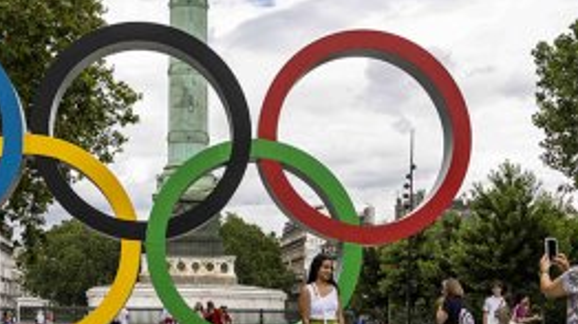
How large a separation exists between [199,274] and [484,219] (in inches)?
869

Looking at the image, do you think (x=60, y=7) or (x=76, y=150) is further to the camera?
(x=60, y=7)

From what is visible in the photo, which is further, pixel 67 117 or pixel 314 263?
pixel 67 117

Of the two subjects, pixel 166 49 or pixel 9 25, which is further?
pixel 9 25

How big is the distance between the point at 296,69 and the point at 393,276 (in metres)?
44.8

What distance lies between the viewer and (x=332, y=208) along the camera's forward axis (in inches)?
580

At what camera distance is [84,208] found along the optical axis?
14752 millimetres

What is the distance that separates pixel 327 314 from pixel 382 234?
1.75 meters

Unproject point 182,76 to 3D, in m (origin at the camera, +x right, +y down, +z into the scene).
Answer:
(-5.67, -4.57, 63.42)

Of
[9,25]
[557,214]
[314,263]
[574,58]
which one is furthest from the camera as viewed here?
[557,214]

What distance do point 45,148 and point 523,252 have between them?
3258 centimetres

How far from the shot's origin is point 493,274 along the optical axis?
44784mm

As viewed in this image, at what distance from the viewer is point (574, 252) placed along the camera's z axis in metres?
49.5

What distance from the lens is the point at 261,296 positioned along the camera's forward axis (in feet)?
206

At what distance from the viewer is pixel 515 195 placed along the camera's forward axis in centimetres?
4509

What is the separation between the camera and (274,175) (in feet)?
48.1

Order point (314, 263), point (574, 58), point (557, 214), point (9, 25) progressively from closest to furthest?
1. point (314, 263)
2. point (9, 25)
3. point (574, 58)
4. point (557, 214)

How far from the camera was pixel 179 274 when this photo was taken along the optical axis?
206ft

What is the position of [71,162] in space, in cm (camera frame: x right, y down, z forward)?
(-255, 0, 1414)

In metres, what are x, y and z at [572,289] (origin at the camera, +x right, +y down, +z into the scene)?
(2.13, 0.96, 8.93)

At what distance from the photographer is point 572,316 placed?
8963mm

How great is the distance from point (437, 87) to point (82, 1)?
17791 millimetres

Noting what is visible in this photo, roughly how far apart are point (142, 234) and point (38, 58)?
15.4 m
